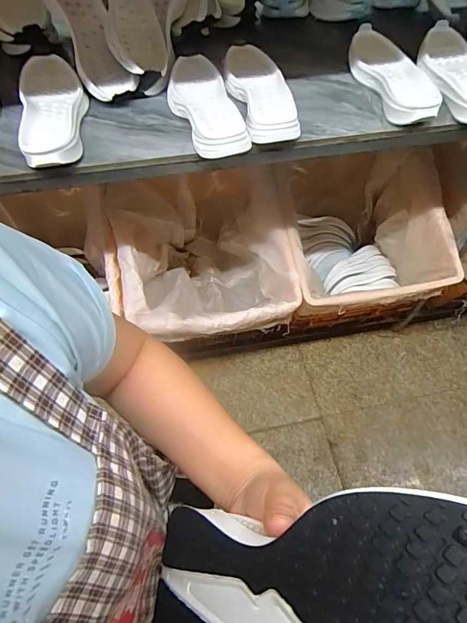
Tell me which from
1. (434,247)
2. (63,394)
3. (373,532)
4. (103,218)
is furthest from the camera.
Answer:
(434,247)

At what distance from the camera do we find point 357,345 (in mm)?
1547

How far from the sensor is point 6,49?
0.802 m

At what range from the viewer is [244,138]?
2.146ft

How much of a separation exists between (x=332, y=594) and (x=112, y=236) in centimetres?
101.6

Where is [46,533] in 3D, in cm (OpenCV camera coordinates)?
(-9.9, 11.7, 21.0)

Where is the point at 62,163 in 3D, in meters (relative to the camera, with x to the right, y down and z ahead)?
(-0.277, -0.240, 0.642)

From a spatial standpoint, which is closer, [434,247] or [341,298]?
[341,298]

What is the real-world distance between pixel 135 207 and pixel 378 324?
38.69 inches

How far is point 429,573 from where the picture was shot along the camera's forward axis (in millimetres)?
156

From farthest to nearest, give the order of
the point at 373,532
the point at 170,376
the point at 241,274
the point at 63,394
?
1. the point at 241,274
2. the point at 170,376
3. the point at 63,394
4. the point at 373,532

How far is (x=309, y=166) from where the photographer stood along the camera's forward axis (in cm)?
146.5

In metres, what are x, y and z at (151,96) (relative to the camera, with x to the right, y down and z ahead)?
(-0.160, -0.418, 0.769)

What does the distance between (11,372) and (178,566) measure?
174 millimetres

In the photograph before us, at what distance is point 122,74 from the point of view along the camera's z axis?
0.715 metres

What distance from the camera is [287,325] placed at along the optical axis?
119.8cm

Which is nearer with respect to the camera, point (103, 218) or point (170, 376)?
point (170, 376)

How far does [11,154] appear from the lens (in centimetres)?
67.8

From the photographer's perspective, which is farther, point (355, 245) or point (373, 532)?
point (355, 245)

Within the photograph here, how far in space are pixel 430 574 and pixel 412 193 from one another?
1340mm

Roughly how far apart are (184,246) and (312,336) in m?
0.587

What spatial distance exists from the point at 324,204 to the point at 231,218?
36.7cm

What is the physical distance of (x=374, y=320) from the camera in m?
1.472
